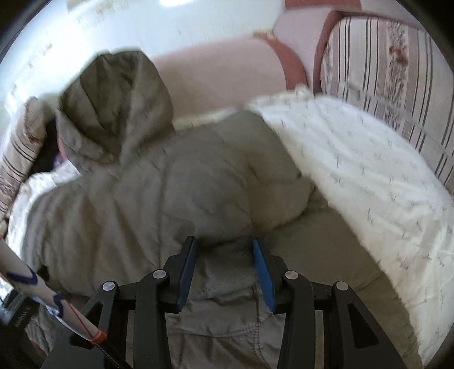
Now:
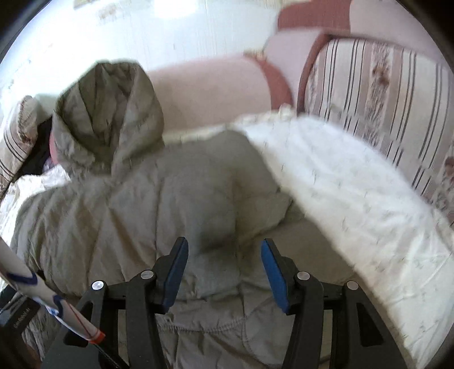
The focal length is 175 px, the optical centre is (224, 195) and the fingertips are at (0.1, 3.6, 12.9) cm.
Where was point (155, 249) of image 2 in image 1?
[159, 241]
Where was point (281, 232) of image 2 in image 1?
[304, 223]
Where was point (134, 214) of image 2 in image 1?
[138, 204]
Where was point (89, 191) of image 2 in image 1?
[94, 184]
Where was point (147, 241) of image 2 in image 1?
[151, 232]
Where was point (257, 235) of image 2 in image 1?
[276, 227]
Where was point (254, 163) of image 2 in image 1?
[270, 145]
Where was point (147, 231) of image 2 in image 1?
[151, 221]
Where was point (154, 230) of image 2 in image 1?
[159, 219]
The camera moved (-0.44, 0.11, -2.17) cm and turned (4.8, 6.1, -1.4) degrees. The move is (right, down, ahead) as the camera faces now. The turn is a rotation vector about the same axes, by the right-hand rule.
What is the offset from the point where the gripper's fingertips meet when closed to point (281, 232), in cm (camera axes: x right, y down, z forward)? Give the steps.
In image 1: (304, 223)
Lens distortion: small
Without the rotation = (304, 223) rotated by (-4.8, -6.1, 1.4) degrees = (283, 238)
Shift in y = 238 - 232 = 6 px, too small to triangulate
Estimated depth ≈ 16.9 cm
Right of the camera ≈ 5.9 cm
Down from the camera ≈ 3.7 cm
Offset = (right, down, depth) - fingertips = (5.9, 3.7, 16.9) - (0.1, 3.6, 12.9) = (5.8, 0.1, 4.0) cm
If I closed now, would that point be between the fingertips? no
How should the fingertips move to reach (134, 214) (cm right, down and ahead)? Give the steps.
In image 1: (138, 204)
Lens distortion: too large to triangulate
Estimated depth ≈ 15.9 cm
Right of the camera ≈ -9.1 cm
Down from the camera ≈ 1.9 cm
Offset = (right, down, depth) - fingertips = (-9.1, 1.9, 15.9) - (0.1, 3.6, 12.9) = (-9.2, -1.7, 3.0) cm
If I closed now, would that point be between the fingertips? no
